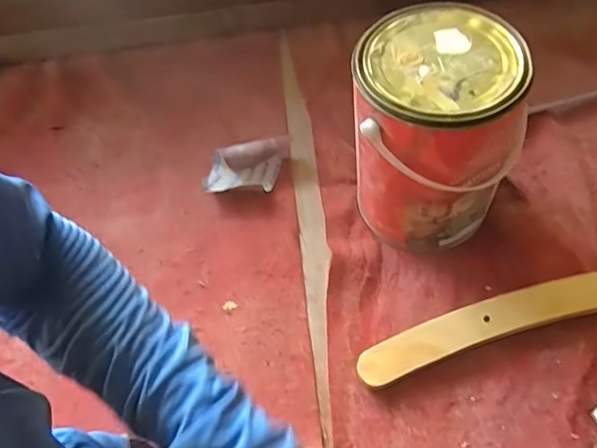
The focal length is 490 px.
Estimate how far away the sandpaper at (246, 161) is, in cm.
70.3
